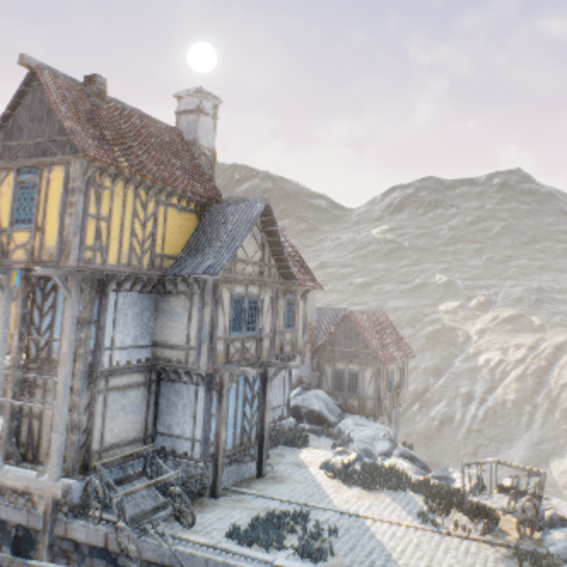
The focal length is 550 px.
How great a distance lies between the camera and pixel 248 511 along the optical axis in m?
17.2

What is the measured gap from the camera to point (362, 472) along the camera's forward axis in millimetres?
20497

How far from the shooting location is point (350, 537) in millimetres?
15547

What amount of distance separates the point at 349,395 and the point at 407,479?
1284 cm

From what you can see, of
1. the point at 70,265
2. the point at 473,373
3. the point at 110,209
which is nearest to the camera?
the point at 70,265

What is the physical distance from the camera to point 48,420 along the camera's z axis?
1769cm

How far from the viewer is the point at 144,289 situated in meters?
18.5

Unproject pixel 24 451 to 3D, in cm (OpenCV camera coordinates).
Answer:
(-795, 511, 1804)

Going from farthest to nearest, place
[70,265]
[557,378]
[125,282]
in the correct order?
[557,378]
[125,282]
[70,265]

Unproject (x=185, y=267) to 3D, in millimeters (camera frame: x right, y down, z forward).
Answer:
(-3229, -608, 18505)

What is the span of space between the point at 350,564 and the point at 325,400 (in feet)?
53.2

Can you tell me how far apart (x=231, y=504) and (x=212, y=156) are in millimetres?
13249

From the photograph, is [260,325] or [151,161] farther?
[260,325]

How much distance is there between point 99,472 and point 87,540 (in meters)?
1.75

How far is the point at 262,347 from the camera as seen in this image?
20660mm

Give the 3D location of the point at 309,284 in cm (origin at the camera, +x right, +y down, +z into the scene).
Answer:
(128, -4, 2541)

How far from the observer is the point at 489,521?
54.2ft

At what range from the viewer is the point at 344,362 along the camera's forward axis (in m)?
33.0

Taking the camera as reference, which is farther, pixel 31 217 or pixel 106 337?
pixel 106 337

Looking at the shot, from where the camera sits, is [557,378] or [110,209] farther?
[557,378]

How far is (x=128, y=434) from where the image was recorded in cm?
1839

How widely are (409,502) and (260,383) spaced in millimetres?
6573

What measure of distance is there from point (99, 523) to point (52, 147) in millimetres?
10566
